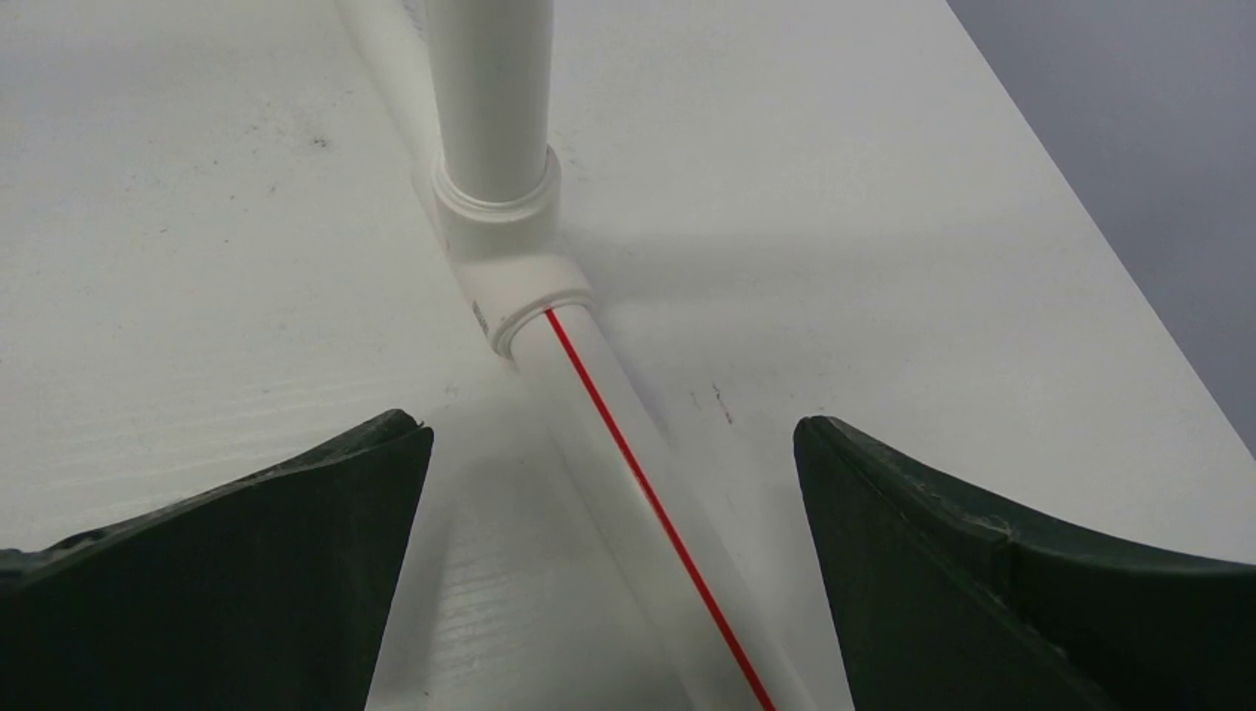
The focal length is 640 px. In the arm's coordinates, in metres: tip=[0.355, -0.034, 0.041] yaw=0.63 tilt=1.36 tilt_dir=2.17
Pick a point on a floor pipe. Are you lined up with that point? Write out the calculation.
Floor pipe: at (593, 385)
Going straight down, the gripper lands at: (603, 454)
Gap right in the picture: about -0.003 m
Gap up in the picture: about 0.018 m
Picture right, in the arm's axes = (cos(yaw), sin(yaw)) = (cos(0.63), sin(0.63)) = (0.808, 0.589)
Picture up, in the arm's axes = (-sin(yaw), cos(yaw)) = (-0.589, 0.808)
Move = gap right * picture right + gap up * picture up = -0.003 * (0.808, 0.589) + 0.018 * (-0.589, 0.808) = (-0.013, 0.013) m
Target = tip + move = (0.355, -0.034) + (-0.013, 0.013) = (0.342, -0.021) m
Distance to move = sqrt((-0.013)^2 + 0.013^2) = 0.018 m
Lined up (within 0.02 m)? 0.018 < 0.02, so yes
